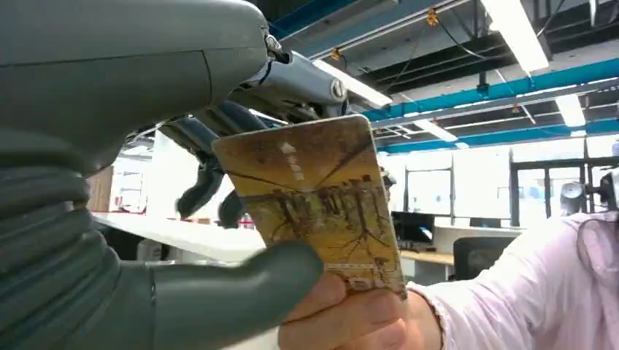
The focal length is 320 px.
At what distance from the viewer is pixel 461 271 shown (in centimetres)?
80.0

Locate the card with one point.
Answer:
(316, 196)
